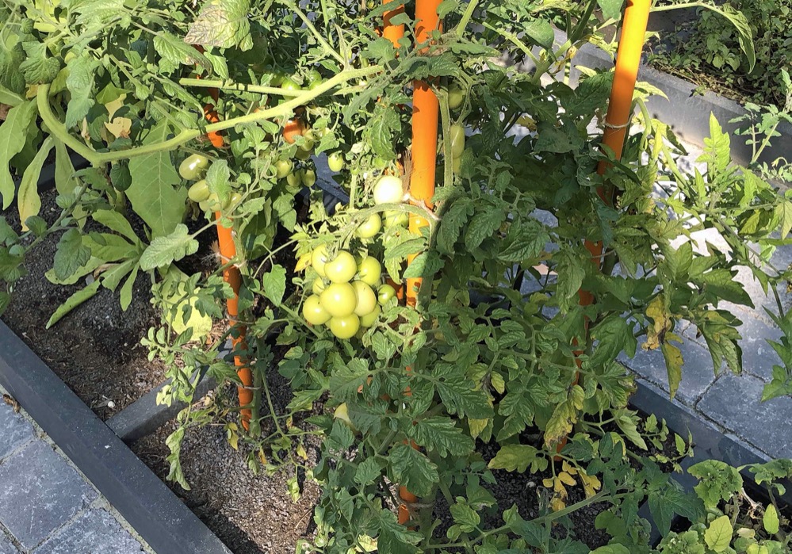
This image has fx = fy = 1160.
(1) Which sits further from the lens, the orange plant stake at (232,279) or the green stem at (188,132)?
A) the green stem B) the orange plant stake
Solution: B)
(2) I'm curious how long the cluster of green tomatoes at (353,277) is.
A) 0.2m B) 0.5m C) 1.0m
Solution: A)
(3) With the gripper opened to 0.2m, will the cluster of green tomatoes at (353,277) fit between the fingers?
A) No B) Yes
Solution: B)
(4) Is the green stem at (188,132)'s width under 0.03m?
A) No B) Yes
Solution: B)
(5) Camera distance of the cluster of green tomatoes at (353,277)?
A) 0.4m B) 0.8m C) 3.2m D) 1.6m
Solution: D)
